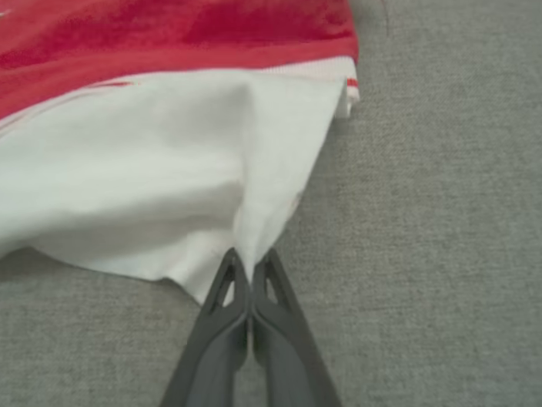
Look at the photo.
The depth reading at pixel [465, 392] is 0.099 metres.
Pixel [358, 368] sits 0.101 metres from the camera.
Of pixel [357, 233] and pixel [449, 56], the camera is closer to pixel [357, 233].
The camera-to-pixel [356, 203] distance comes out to 0.123 metres.
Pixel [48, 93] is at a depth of 0.134 metres.
